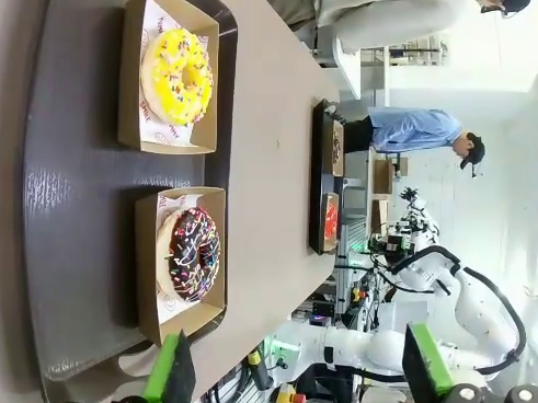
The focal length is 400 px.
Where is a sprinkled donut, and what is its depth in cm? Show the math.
Pixel: (192, 253)
Endpoints: (188, 209), (188, 300)
Size in pixels = 300 - 209 = 91 px
Physical size ≈ 9.0 cm
Distance = focal length × physical size / size in pixels = 400 × 9.0 / 91 = 39.6 cm
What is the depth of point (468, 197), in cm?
462.2
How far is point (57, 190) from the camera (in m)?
0.252
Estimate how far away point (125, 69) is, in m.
0.291
